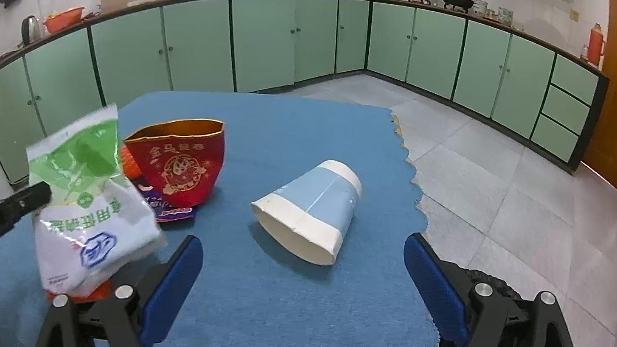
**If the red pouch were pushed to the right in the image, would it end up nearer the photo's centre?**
yes

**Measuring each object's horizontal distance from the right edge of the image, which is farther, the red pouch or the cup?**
the red pouch

